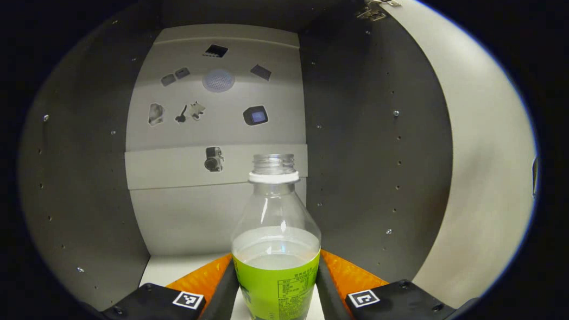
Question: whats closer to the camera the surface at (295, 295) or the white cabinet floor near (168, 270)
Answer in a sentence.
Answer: Of the surface at (295, 295) and the white cabinet floor near (168, 270), the one in front from the camera's view is the surface at (295, 295).

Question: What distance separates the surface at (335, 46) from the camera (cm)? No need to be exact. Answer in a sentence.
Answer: In this image, the depth of the surface at (335, 46) is roughly 25 cm.

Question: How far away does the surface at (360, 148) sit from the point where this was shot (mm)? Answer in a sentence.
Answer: Seen from the camera, the surface at (360, 148) lies at a depth of 229 mm.

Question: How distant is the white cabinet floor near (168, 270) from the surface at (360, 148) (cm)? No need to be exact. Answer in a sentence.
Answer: The surface at (360, 148) and the white cabinet floor near (168, 270) sit about 39 cm from each other.

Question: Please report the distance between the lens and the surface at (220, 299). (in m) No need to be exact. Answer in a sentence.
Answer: Measured from the camera, the surface at (220, 299) is 0.06 m away.

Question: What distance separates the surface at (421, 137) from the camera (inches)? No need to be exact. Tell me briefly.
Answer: The surface at (421, 137) is at a depth of 6 in.

